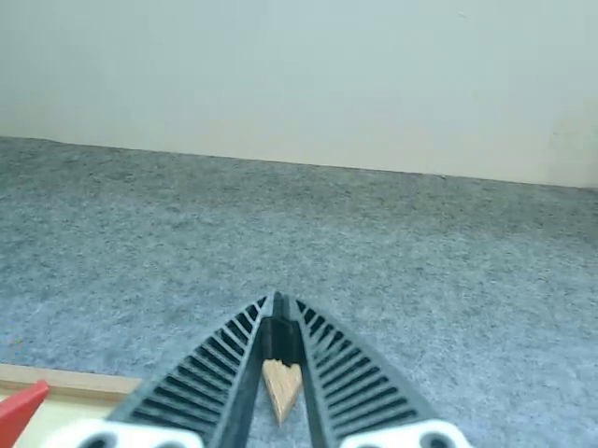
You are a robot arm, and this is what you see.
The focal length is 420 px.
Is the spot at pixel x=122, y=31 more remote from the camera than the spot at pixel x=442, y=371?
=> yes
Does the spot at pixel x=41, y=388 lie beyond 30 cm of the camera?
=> no
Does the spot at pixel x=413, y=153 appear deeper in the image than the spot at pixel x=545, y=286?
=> yes
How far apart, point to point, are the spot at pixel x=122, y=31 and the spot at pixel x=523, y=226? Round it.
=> about 42 cm
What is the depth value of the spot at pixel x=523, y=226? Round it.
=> about 37 cm
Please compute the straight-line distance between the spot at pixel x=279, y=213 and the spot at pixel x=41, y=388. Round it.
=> about 23 cm
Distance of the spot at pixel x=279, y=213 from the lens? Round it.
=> about 37 cm
